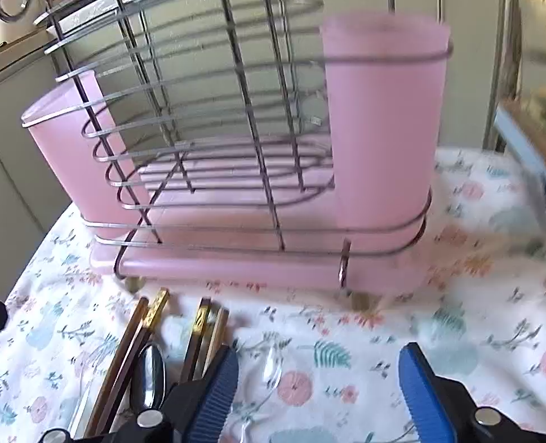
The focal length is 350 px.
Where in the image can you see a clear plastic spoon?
(261, 388)

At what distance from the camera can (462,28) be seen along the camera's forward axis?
688 mm

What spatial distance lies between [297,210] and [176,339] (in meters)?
0.127

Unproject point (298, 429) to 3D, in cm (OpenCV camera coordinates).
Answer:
(1.1, 11.2, 16.3)

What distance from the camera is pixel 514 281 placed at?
0.618ft

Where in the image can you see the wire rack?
(222, 118)

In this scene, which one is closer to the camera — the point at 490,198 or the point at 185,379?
the point at 185,379

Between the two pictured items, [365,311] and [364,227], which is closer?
[364,227]

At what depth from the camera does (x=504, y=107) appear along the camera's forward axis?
1.191 ft

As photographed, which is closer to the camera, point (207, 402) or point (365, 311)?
point (207, 402)

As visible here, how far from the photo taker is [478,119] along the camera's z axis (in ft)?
2.756

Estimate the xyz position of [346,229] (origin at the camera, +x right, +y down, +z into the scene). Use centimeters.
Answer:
(4.2, 0.4, 19.8)

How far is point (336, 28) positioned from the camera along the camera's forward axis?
0.134 meters

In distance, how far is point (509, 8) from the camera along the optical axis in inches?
11.93

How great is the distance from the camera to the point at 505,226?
225mm

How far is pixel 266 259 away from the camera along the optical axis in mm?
220

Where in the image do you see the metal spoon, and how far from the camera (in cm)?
[151,380], 18.8 cm

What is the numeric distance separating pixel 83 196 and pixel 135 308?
0.095 metres

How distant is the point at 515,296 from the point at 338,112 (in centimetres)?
16.4

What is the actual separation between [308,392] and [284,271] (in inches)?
2.98
